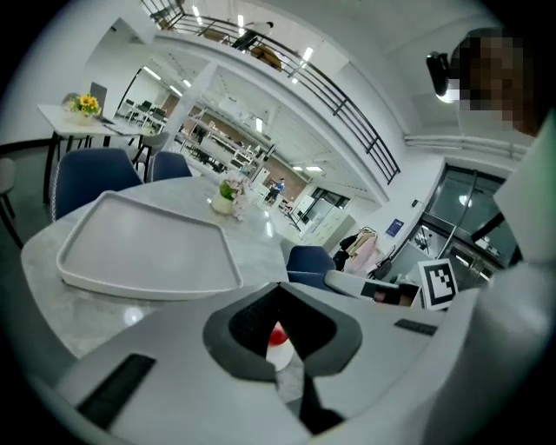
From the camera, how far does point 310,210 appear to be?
18.673 feet

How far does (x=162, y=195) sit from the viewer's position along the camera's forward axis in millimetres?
409

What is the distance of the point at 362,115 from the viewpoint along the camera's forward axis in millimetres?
2350

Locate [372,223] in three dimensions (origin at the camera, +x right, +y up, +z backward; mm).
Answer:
(2742, -108, -3303)

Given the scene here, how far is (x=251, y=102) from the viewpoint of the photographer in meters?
3.069

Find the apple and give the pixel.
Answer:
[276, 332]

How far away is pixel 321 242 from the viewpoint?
4084 mm

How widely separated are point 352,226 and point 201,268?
445.3 centimetres

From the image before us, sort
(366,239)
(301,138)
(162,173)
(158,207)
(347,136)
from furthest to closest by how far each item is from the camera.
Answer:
(301,138) > (366,239) > (347,136) > (162,173) > (158,207)

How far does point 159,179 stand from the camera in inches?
20.24

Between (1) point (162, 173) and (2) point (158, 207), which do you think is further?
(1) point (162, 173)

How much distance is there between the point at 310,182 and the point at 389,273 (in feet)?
15.657

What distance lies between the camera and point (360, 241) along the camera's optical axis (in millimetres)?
2812

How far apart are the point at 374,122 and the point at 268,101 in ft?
9.414

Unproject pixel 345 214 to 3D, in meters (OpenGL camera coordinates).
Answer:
(2.159, 0.185, -3.880)

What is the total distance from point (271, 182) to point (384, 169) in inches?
169.23

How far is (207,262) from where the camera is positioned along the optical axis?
312mm

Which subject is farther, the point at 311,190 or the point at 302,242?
the point at 311,190
